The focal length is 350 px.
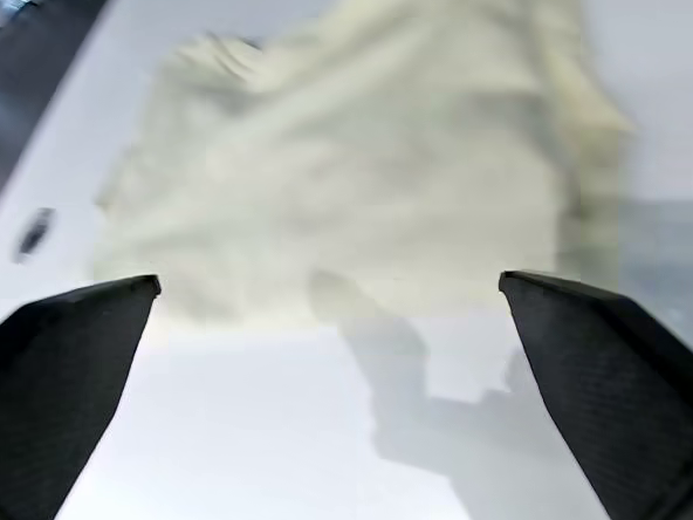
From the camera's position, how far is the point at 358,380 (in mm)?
162

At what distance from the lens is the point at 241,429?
185 mm

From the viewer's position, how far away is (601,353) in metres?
0.061

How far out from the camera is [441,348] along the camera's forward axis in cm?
14.9

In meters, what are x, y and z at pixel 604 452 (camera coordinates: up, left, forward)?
(-0.035, -0.047, 0.061)

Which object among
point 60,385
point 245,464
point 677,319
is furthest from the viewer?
point 245,464

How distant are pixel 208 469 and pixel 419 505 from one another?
0.116 m

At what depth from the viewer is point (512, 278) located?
9.7cm

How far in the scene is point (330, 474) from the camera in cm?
15.2

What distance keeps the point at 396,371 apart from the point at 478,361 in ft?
0.117

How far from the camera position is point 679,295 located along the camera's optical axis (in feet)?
0.388

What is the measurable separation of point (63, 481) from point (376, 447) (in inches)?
4.42

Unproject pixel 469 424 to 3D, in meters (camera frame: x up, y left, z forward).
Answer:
(-0.064, -0.048, 0.134)

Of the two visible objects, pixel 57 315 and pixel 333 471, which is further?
pixel 333 471

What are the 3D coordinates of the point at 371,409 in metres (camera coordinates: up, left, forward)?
(-0.067, -0.011, 0.154)

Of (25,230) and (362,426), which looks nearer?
(362,426)

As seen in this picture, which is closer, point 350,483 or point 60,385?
point 60,385

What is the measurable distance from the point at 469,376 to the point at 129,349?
0.119 meters

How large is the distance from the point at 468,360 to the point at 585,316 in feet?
0.273

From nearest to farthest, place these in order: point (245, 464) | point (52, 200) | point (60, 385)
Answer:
point (60, 385)
point (245, 464)
point (52, 200)

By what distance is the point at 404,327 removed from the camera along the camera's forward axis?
16.3 centimetres

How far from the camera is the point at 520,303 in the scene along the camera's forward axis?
0.301 feet

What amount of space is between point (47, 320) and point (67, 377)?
12 millimetres
